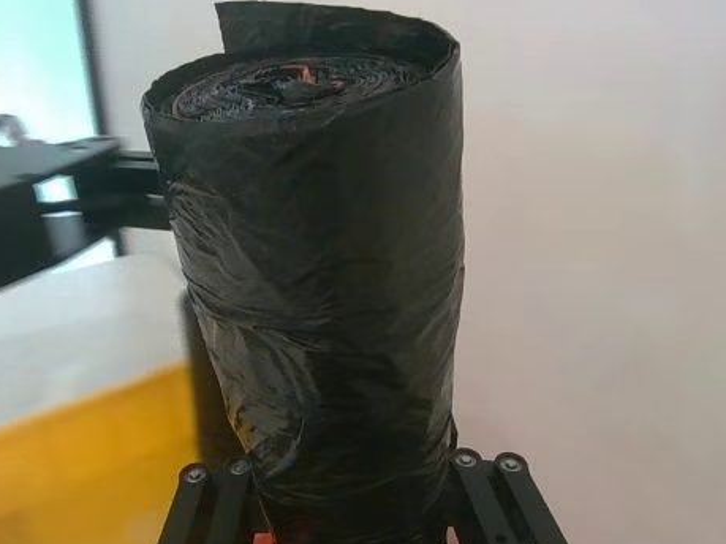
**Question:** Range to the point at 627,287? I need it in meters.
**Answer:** The camera is 0.27 m from the point at 627,287.

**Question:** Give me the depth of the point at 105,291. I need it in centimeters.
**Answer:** Approximately 71 cm.

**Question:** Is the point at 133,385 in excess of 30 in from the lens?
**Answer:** no

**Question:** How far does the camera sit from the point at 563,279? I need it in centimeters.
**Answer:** I'd say 30 cm.

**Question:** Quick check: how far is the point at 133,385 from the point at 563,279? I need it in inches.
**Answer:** Close to 13 in.

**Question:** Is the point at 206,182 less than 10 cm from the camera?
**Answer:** yes

